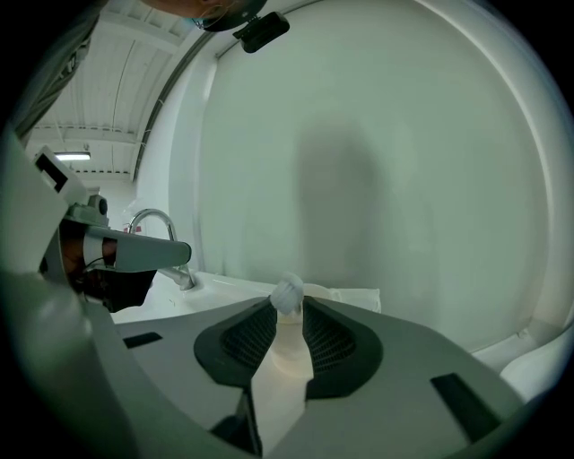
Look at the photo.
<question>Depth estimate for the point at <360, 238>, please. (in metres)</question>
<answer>Roughly 0.301 m from the viewpoint.</answer>
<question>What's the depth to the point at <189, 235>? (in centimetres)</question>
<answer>59.7 cm, roughly.</answer>
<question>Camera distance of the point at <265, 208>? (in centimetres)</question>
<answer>I'd say 42.3 cm.</answer>
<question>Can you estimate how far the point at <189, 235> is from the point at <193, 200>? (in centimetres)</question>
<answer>Roughly 18.4 cm in a straight line.</answer>
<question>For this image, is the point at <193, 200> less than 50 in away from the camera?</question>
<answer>yes</answer>
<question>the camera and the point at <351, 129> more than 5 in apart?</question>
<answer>yes</answer>
